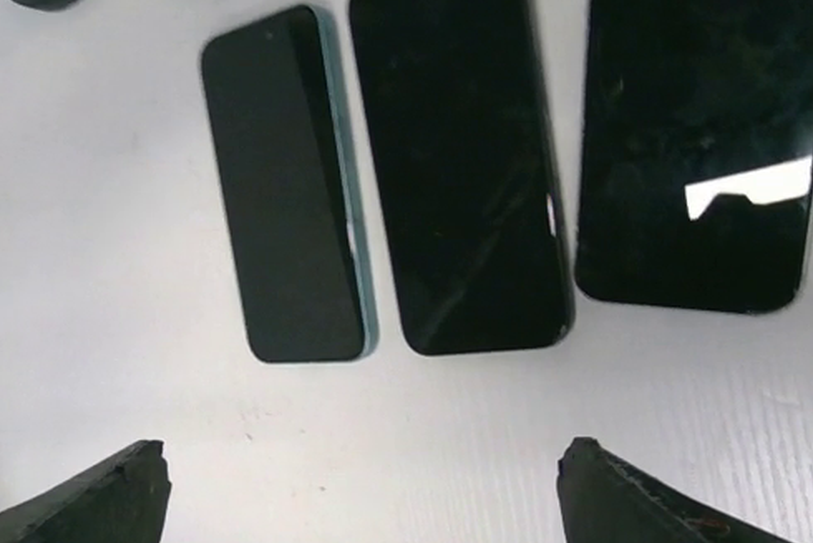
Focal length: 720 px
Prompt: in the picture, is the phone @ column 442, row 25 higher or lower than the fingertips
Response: Higher

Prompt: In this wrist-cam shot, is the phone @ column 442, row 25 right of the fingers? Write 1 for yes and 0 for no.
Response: 1

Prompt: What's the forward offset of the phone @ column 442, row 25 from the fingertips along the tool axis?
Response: About 17.8 centimeters

